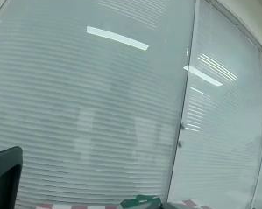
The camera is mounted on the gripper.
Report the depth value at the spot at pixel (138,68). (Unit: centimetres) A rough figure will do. about 64 centimetres
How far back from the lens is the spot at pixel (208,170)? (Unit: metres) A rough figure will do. about 0.64 metres
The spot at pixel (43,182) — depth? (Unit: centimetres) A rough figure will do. about 45 centimetres
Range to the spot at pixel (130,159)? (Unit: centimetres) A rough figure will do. about 56 centimetres
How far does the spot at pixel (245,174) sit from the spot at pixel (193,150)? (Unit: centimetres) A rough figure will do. about 71 centimetres
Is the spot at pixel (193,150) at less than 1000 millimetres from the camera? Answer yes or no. yes
